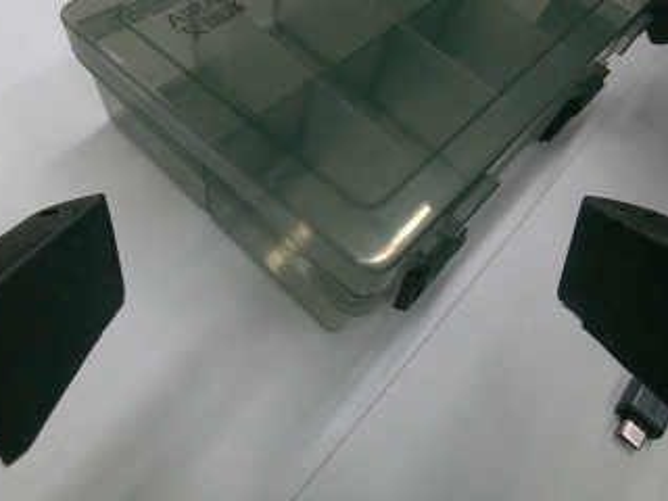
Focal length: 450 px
<question>Along the viewing direction, how far away is point (495, 28)? Reply in plain English.</question>
<answer>As far as I can tell, point (495, 28) is 19.1 centimeters from the camera.</answer>
<question>Estimate the distance between the camera and the adapter at pixel (643, 414). Reply in plain English.</question>
<answer>The adapter at pixel (643, 414) sits 16.3 centimeters from the camera.</answer>
<question>Check the photo: how much farther is point (65, 55) than point (441, 209)? Reply in plain English.</question>
<answer>Subtracting the depth of point (441, 209) from that of point (65, 55) gives 5.0 centimeters.</answer>
<question>Measure the adapter at pixel (643, 414) to point (495, 28), straight line. Reply in plain English.</question>
<answer>The 3D distance between the adapter at pixel (643, 414) and point (495, 28) comes to 15.8 centimeters.</answer>
<question>Give me the range from the camera to point (120, 422). Reply in plain English.</question>
<answer>Point (120, 422) sits 13.3 centimeters from the camera.</answer>
<question>What distance is there between point (120, 422) and point (449, 155)? Reply in plain English.</question>
<answer>As the crow flies, point (120, 422) to point (449, 155) is 13.3 centimeters.</answer>
<question>What's the distance from my viewpoint to point (449, 155)? Reply in plain English.</question>
<answer>The camera depth at point (449, 155) is 15.0 centimeters.</answer>
<question>what depth is point (253, 424) at
Reply in plain English.</question>
<answer>The camera sees point (253, 424) at a depth of 14.1 centimeters.</answer>
